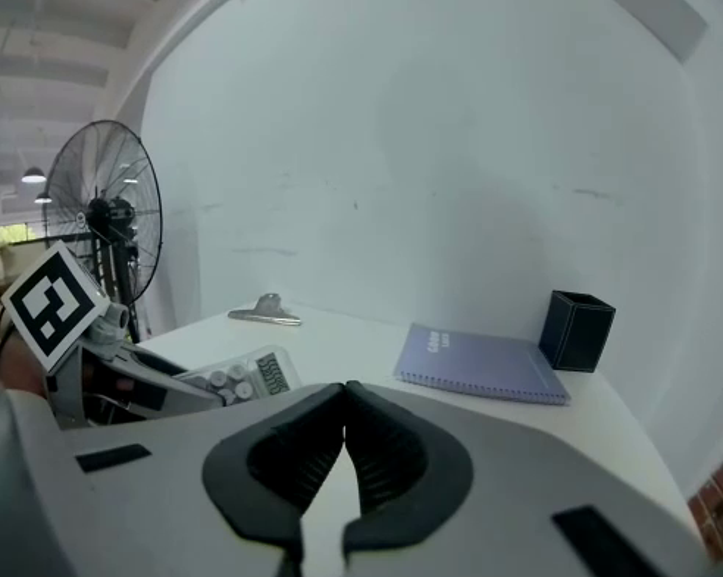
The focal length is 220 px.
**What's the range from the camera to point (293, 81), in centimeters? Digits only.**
45.0

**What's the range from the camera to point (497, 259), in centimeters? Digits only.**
39.6

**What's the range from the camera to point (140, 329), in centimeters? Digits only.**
130.1

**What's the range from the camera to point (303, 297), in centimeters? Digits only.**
57.8

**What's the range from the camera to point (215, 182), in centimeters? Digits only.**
63.5

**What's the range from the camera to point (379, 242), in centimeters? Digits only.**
47.1

